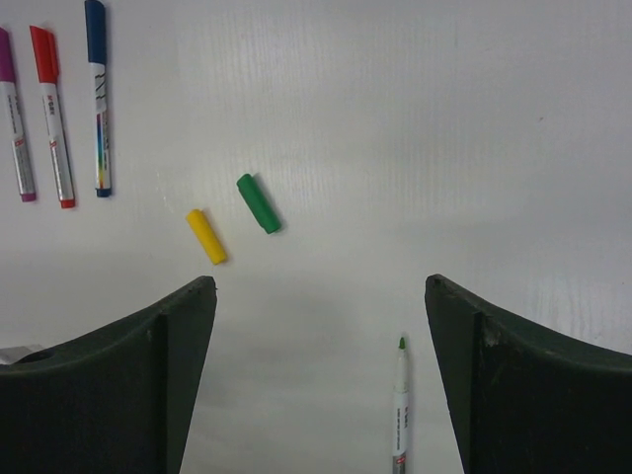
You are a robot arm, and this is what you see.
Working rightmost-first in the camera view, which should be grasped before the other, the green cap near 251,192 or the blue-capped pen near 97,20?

the green cap

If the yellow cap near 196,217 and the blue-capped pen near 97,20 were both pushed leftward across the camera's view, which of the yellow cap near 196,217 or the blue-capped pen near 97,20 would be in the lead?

the blue-capped pen

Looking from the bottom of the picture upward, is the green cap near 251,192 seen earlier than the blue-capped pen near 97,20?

yes

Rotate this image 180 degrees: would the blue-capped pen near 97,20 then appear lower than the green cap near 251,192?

yes

